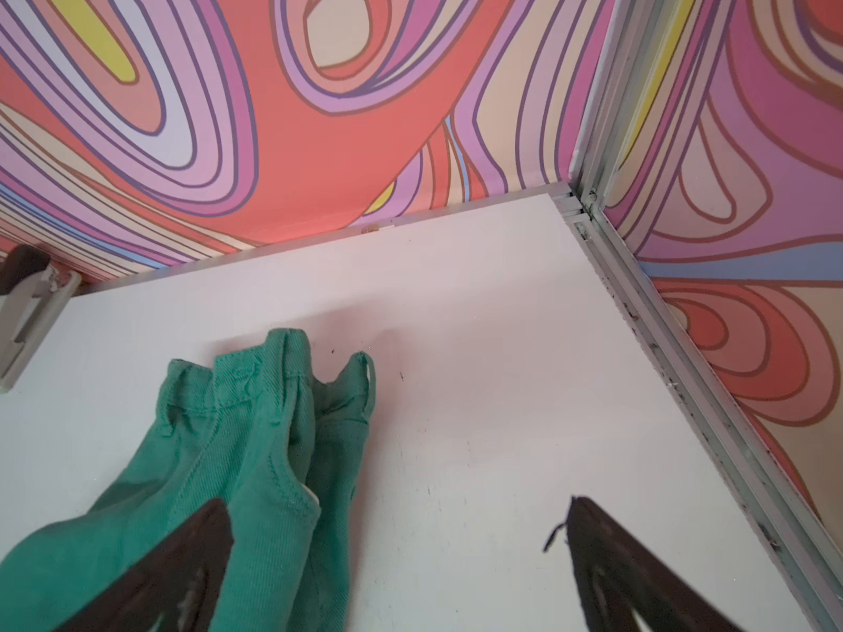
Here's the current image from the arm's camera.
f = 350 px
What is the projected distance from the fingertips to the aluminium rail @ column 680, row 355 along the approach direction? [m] approximately 0.212 m
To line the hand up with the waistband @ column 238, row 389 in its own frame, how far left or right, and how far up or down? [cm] 11.8 cm left and 6.8 cm down
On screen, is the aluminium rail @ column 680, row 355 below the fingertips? no
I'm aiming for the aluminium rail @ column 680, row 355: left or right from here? right
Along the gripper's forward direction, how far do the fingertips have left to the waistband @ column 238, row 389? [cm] approximately 13.9 cm
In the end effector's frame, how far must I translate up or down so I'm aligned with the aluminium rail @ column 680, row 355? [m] 0.086 m down
